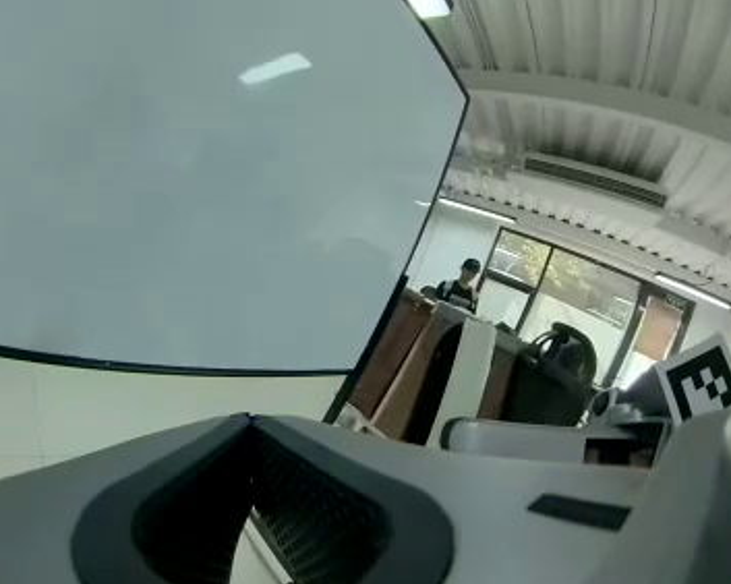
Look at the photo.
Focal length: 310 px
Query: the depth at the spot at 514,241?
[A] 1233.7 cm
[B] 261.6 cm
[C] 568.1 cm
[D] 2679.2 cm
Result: C
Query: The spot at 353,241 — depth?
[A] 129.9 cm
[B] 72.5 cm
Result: B
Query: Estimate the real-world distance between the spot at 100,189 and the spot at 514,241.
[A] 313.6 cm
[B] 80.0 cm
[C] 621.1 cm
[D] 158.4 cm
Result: C
